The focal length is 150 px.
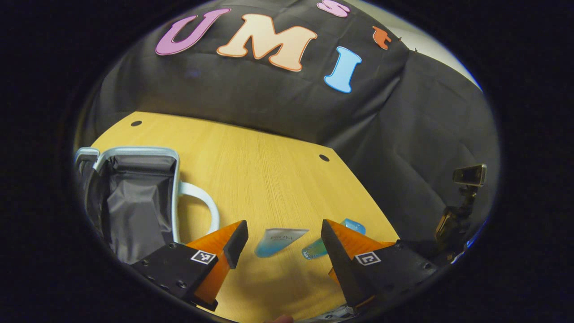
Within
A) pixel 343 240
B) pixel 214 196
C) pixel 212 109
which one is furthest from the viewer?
pixel 212 109

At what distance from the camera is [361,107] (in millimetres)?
651

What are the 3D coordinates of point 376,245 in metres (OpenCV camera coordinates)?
(0.071, 0.073, 0.078)

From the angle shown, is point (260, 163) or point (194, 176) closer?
point (194, 176)

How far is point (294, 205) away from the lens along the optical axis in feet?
1.08

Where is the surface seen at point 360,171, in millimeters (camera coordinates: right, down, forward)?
(471, 59, 820)

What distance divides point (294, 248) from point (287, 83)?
1.995 ft

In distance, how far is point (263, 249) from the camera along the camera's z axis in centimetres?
16.6

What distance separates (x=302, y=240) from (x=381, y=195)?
2.138 ft

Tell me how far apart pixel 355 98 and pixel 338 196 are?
0.56 meters

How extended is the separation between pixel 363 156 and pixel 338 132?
26.8 cm

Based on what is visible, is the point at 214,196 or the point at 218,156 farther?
the point at 218,156

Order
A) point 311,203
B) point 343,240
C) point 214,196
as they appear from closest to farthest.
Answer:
1. point 343,240
2. point 214,196
3. point 311,203

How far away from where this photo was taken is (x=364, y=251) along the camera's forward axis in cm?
7.3

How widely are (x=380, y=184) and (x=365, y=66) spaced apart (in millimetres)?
729

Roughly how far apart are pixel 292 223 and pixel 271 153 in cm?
29.2

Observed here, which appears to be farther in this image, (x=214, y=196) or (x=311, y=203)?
(x=311, y=203)

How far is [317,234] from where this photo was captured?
10.71 inches

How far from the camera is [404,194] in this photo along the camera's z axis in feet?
1.74

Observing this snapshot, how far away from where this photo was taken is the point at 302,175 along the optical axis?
45.1 cm

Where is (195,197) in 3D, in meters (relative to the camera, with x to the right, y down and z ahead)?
(-0.181, 0.077, 0.238)

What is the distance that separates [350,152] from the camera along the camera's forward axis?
2.766 feet

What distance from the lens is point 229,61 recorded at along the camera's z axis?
0.37m
